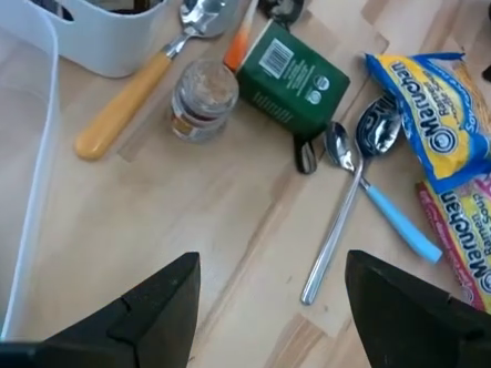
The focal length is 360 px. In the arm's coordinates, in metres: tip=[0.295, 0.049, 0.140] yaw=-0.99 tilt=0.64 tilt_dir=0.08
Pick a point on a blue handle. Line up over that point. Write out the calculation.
Blue handle: at (400, 217)
Spot straight below the gripper: (182, 272)
Error right in the image: about 0.190 m
Error up in the image: about 0.047 m
Image right, in the arm's axes = (cos(yaw), sin(yaw)) = (cos(-0.99), sin(-0.99)) = (0.549, -0.836)
Image up, in the arm's axes = (-sin(yaw), cos(yaw)) = (0.836, 0.549)
Move = error right * image right + error up * image up = 0.190 * (0.549, -0.836) + 0.047 * (0.836, 0.549) = (0.144, -0.133) m
New position = tip + move = (0.295, 0.049) + (0.144, -0.133) = (0.439, -0.084) m
Distance to move = sqrt(0.144^2 + (-0.133)^2) = 0.196 m
Already lined up (within 0.02 m)? 0.196 >= 0.02, so no
